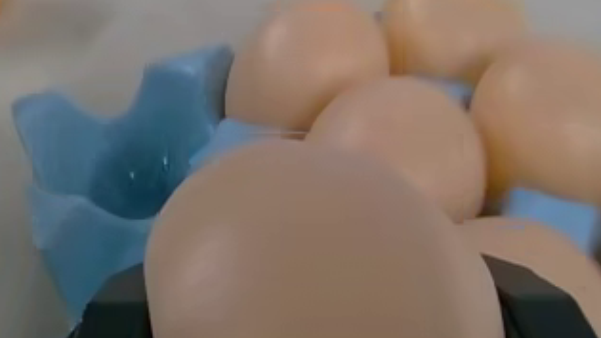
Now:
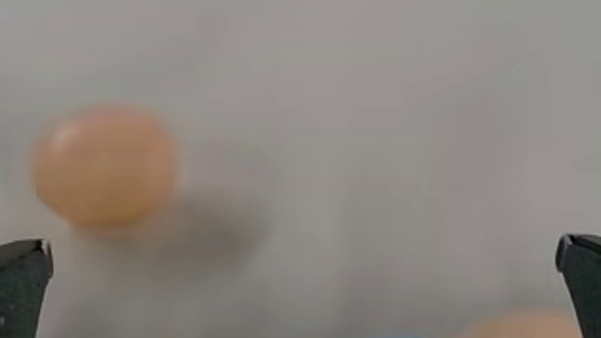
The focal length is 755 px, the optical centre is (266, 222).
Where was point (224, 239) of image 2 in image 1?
[70, 22]
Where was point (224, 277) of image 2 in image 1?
[71, 51]
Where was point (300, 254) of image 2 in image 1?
[141, 24]
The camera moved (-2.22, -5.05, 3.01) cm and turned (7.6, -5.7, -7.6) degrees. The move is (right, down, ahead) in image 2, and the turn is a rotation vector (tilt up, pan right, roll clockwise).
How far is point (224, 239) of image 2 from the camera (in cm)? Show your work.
Same point in image 1: (70, 22)
Lens distortion: small
With the camera's turn undone = (70, 22) rotated by (-7.6, 5.7, 7.6) degrees = (173, 111)
Parallax in y = 111 - 239 = -128 px
Pixels from centre = 111 - 222 = -111 px
Depth = (focal length * move down - pixels from centre * move ahead) / parallax = (755 * (-5.05) - (-111) * 3.01) / (-128) = (-3812.75 - (-334.11)) / (-128) = -3478.64 / (-128) = 27.2 cm
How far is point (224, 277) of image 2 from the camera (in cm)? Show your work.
Same point in image 1: (71, 51)
Lens distortion: small
With the camera's turn undone = (71, 51) rotated by (-7.6, 5.7, 7.6) degrees = (169, 138)
Parallax in y = 138 - 277 = -139 px
Pixels from centre = 138 - 222 = -84 px
Depth = (focal length * move down - pixels from centre * move ahead) / parallax = (755 * (-5.05) - (-84) * 3.01) / (-139) = (-3812.75 - (-252.84)) / (-139) = -3559.91 / (-139) = 25.6 cm
